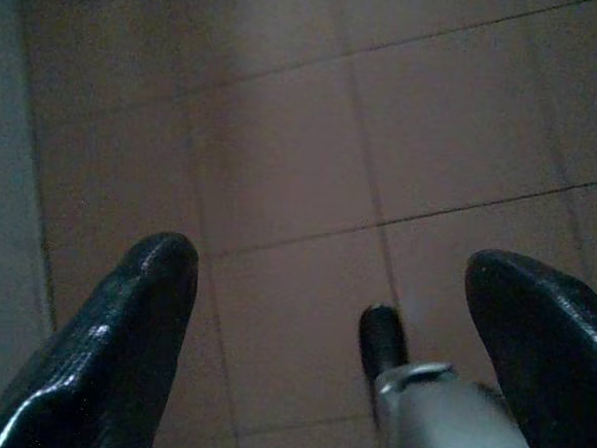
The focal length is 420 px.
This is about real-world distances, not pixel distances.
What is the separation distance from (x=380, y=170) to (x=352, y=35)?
9.60 inches

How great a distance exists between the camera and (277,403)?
0.681 meters

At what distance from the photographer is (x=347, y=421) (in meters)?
0.661

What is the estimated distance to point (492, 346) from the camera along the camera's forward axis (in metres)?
0.089

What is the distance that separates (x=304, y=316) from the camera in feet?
2.268

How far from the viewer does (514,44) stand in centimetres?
69.1

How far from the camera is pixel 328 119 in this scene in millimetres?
723

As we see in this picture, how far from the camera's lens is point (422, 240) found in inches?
26.50

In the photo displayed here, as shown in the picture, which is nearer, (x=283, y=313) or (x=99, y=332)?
(x=99, y=332)

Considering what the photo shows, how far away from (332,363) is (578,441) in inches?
25.24

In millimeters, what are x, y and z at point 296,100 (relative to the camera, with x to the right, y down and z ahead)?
(-2, -214, 736)

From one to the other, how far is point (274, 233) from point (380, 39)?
0.378m

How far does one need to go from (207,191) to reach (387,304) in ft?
1.186

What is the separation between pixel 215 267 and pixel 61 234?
0.307m

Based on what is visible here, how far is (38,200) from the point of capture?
0.764 metres

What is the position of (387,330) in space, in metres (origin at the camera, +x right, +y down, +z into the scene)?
(0.139, 0.166, 0.652)

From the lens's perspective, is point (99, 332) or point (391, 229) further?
point (391, 229)

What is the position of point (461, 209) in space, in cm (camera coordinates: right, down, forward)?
(26.2, -2.3, 67.0)

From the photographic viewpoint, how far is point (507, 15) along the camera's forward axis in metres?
0.698

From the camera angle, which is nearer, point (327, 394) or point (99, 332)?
point (99, 332)

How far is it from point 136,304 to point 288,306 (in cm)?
64.0
